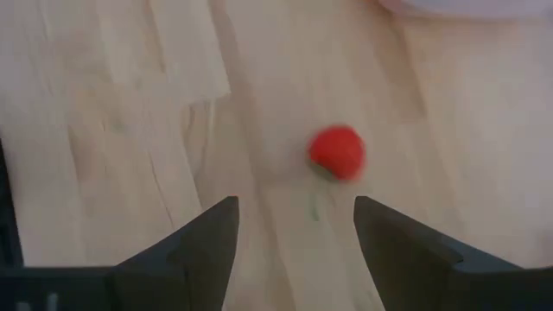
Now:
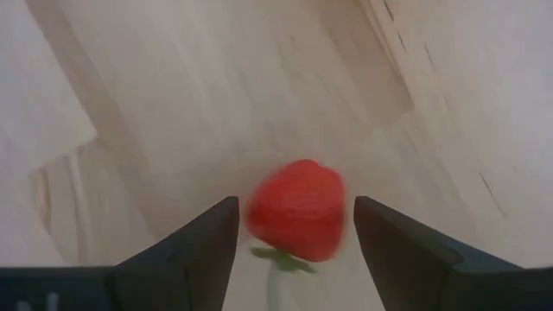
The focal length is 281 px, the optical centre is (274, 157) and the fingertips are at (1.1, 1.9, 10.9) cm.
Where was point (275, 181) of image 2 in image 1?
[329, 135]
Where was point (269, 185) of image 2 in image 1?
[325, 135]
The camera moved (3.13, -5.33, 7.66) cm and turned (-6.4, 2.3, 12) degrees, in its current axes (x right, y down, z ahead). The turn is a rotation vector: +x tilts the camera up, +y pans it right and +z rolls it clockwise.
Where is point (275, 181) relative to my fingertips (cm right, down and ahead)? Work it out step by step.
Match in image 1: (329, 135)
Lens distortion: small
Corrected for the turn = (329, 135) rotated by (6.4, -2.3, -12) degrees = (309, 94)
Parallax in y = 94 - 181 = -87 px
Pixels from centre = 94 - 157 = -63 px
Depth = (focal length · move down - pixels from centre · move ahead) / parallax = (281 · (-5.33) - (-63) · 7.66) / (-87) = (-1497.73 - (-482.58)) / (-87) = -1015.15 / (-87) = 11.7 cm
Right of the camera = (x - centre x) · depth / focal length = (275 - 274) · 11.7 / 281 = 0.0 cm
Down from the camera = (y - centre y) · depth / focal length = (181 - 157) · 11.7 / 281 = 1.0 cm
From the fingertips = (right, down, depth) - fingertips = (0.0, 1.0, 11.7) - (1.1, 1.9, 10.9) = (-1.1, -0.9, 0.8) cm
Would the fingertips close on that exact spot? maybe
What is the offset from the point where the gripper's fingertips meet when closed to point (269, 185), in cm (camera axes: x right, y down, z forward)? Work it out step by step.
Match in image 1: (325, 135)
Lens distortion: small
Corrected for the turn = (325, 135) rotated by (6.4, -2.3, -12) degrees = (305, 94)
Parallax in y = 94 - 185 = -91 px
Pixels from centre = 94 - 157 = -63 px
Depth = (focal length · move down - pixels from centre · move ahead) / parallax = (281 · (-5.33) - (-63) · 7.66) / (-91) = (-1497.73 - (-482.58)) / (-91) = -1015.15 / (-91) = 11.2 cm
Right of the camera = (x - centre x) · depth / focal length = (269 - 274) · 11.2 / 281 = -0.2 cm
Down from the camera = (y - centre y) · depth / focal length = (185 - 157) · 11.2 / 281 = 1.1 cm
From the fingertips = (right, down, depth) - fingertips = (-0.2, 1.1, 11.2) - (1.1, 1.9, 10.9) = (-1.3, -0.8, 0.3) cm
Would the fingertips close on that exact spot? maybe
